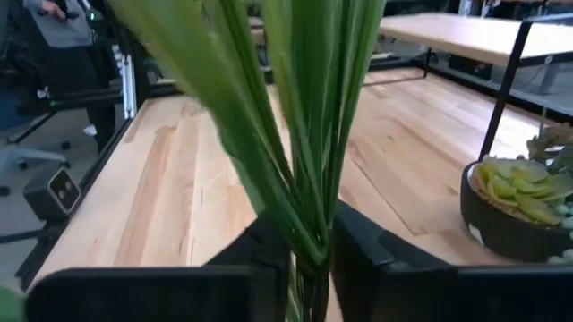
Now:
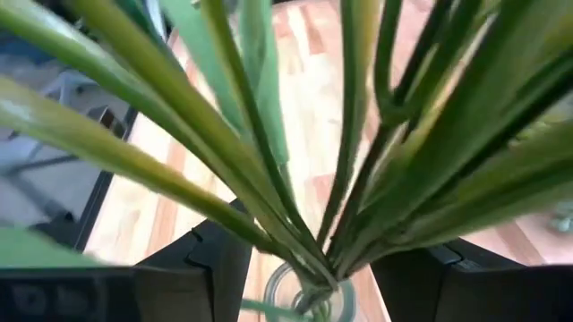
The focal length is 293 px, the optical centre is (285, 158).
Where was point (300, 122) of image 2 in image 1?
hidden
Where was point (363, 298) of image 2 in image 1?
out of view
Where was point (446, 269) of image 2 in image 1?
on the gripper
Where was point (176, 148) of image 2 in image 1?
[138, 217]
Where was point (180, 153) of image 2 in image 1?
[142, 221]
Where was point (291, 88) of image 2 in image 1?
hidden
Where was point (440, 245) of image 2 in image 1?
on the gripper
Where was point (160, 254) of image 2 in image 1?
on the gripper
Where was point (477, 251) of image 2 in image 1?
on the gripper
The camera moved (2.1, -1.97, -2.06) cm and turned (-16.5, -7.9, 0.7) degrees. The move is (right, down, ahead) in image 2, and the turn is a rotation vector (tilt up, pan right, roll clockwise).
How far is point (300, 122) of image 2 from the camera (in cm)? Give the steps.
Same point in image 1: hidden, so can't triangulate
Estimated depth ≈ 39.0 cm
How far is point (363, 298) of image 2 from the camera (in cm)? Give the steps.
Same point in image 1: out of view, so can't triangulate
Estimated depth ≈ 22.9 cm
